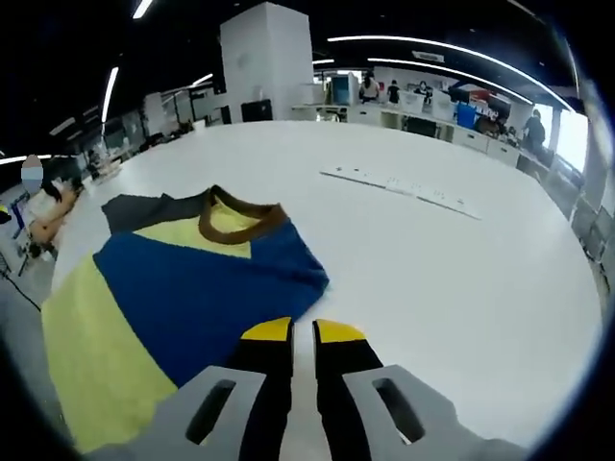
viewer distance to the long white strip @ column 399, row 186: 31.2 centimetres
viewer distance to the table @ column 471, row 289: 14.4 centimetres
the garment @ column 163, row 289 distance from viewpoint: 16.5 centimetres
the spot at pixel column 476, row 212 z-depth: 24.1 centimetres
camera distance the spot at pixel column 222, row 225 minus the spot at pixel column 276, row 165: -17.2 centimetres
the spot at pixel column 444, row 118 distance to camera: 148.5 centimetres
